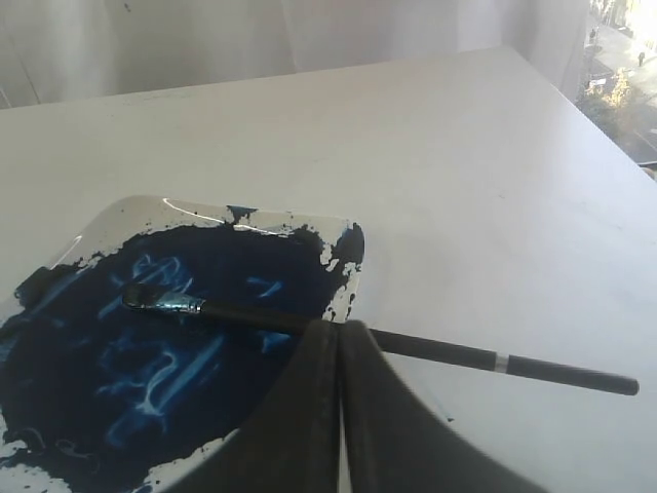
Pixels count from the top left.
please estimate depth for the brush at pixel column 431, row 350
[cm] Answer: Maybe 30.3 cm.
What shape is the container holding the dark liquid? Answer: It is a shallow, roughly rectangular tray with rounded corners.
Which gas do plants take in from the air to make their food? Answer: Carbon dioxide
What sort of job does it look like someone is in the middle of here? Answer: Probably painting or inking
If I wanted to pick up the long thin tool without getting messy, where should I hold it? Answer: By the clean end on the right
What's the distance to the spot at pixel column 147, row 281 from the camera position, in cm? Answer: Around 37.5 cm.
